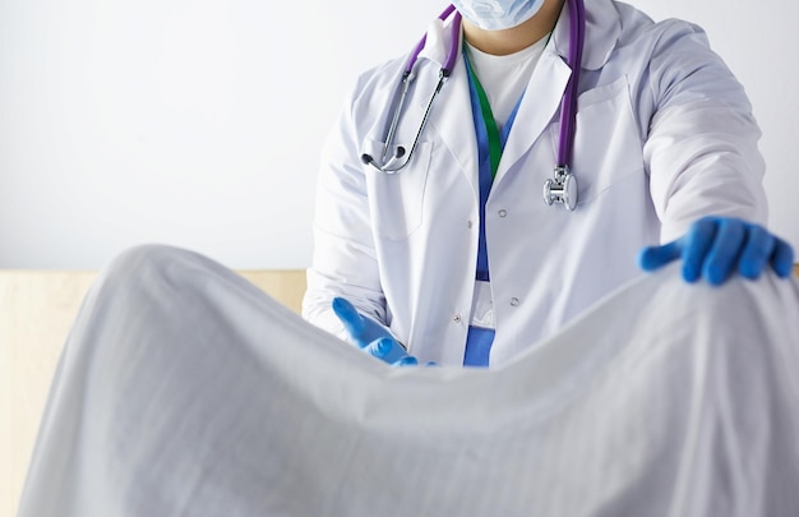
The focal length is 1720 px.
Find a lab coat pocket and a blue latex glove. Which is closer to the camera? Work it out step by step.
Lab coat pocket: pixel (605, 141), depth: about 208.6 cm
Blue latex glove: pixel (723, 252), depth: about 150.4 cm
Comparison: 150.4 < 208.6
Closer to the camera: blue latex glove
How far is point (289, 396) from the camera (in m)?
1.59
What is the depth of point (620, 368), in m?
1.53
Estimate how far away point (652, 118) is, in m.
2.06
